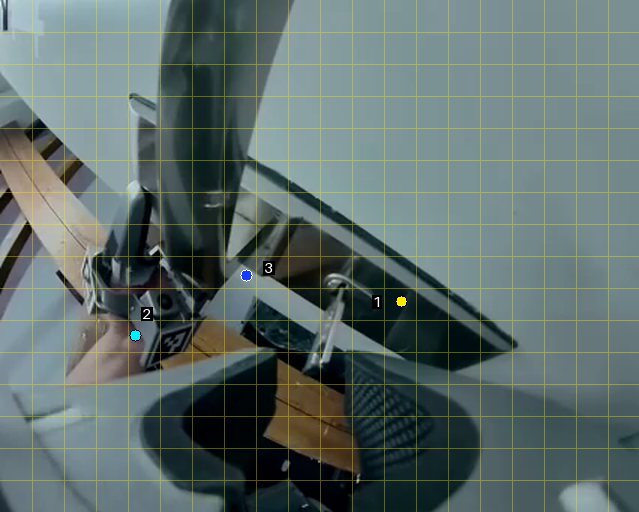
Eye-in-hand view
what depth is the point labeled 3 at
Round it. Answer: As far as I can tell, the point labeled 3 is 20 centimeters from the camera.
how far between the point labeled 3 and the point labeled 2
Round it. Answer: The Euclidean distance from the point labeled 3 to the point labeled 2 measures 14 centimeters.
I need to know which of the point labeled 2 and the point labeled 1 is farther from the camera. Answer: Of the point labeled 2 and the point labeled 1, the more distant from the viewpoint is the point labeled 2.
